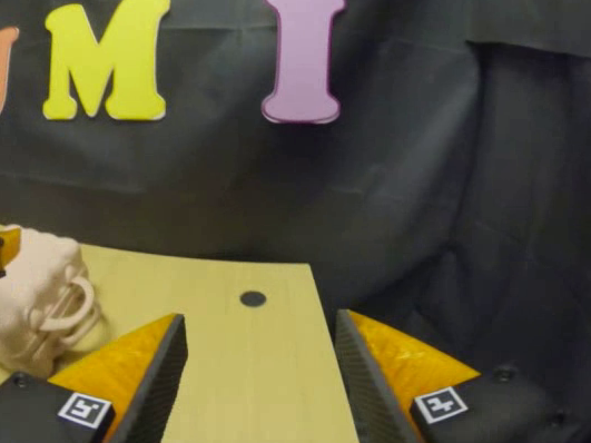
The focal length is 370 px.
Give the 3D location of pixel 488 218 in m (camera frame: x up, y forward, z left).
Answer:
(0.001, 0.844, -0.494)

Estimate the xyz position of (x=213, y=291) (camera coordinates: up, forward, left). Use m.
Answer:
(-0.172, 0.765, 0.174)

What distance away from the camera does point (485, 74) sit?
2.560 ft

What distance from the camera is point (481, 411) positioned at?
0.240 ft

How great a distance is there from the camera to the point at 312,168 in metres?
0.807

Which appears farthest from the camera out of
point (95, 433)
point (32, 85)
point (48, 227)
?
point (48, 227)

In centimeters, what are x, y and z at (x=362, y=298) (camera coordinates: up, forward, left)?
(-24.5, 99.7, -19.1)

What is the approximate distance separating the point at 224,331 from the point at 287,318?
0.132 meters

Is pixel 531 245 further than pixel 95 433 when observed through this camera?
Yes

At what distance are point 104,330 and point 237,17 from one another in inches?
29.77

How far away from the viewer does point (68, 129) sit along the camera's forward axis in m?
0.726

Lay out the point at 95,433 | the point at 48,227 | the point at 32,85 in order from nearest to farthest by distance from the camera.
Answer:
1. the point at 95,433
2. the point at 32,85
3. the point at 48,227

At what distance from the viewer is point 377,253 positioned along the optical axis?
934 mm

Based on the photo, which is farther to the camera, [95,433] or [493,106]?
[493,106]

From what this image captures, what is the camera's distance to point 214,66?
0.677 meters

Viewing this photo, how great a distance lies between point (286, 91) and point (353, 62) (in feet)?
0.549

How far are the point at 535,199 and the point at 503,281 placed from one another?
238 mm

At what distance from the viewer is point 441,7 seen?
2.330 feet

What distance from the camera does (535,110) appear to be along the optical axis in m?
0.669

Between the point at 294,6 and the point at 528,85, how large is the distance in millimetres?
569

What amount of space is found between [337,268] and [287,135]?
1.339ft

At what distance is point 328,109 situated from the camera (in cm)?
74.0
